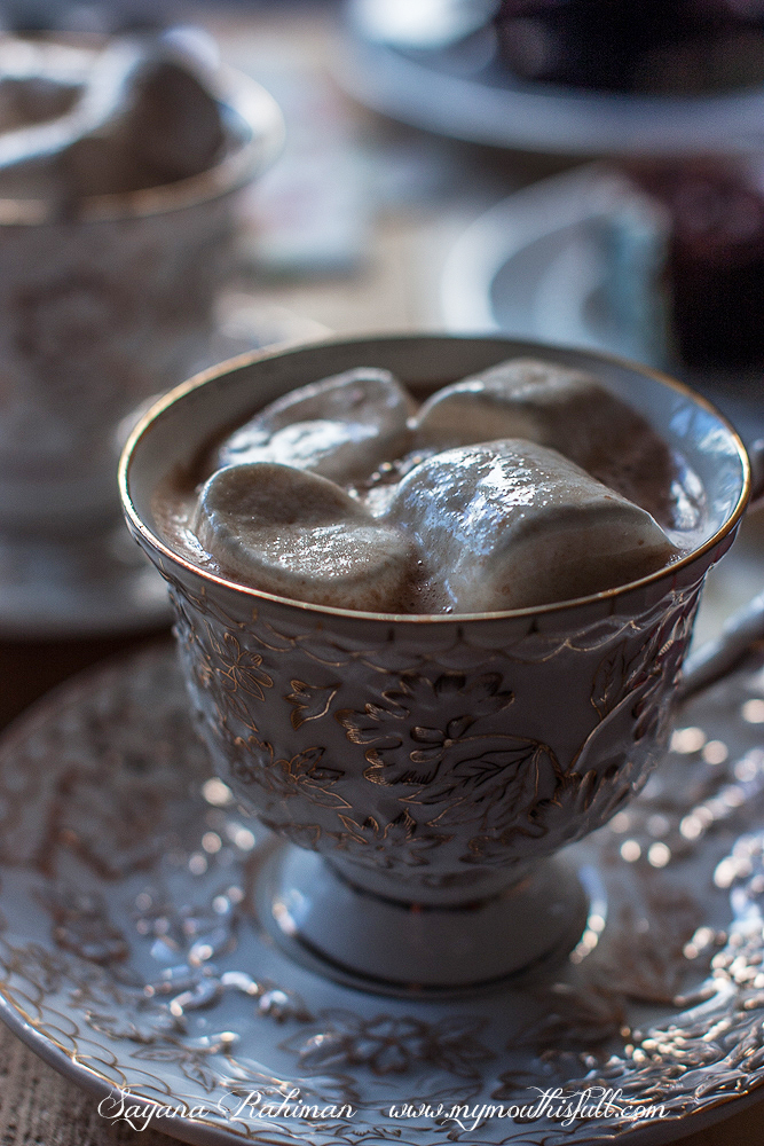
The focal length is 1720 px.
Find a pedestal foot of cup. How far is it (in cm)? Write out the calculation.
Location: (416, 927)
Endpoints: (260, 918), (579, 934)
Apparent span = √((579 − 260)² + (934 − 918)²) = 319 px
True span ≈ 4.7 cm
Distance = focal length × true span ÷ apparent span = 1720 × 4.7 ÷ 319 = 25.3 cm
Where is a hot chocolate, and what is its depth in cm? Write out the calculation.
Location: (438, 496)
Endpoints: (158, 501), (694, 487)
Apparent span = √((694 − 158)² + (501 − 487)²) = 536 px
True span ≈ 7.0 cm
Distance = focal length × true span ÷ apparent span = 1720 × 7.0 ÷ 536 = 22.5 cm
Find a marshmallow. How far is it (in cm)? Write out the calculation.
Location: (522, 528)
Endpoints: (392, 505), (676, 554)
Apparent span = √((676 − 392)² + (554 − 505)²) = 288 px
True span ≈ 3.6 cm
Distance = focal length × true span ÷ apparent span = 1720 × 3.6 ÷ 288 = 21.5 cm
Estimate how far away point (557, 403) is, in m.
0.241
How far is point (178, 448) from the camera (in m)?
0.249
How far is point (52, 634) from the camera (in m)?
0.324
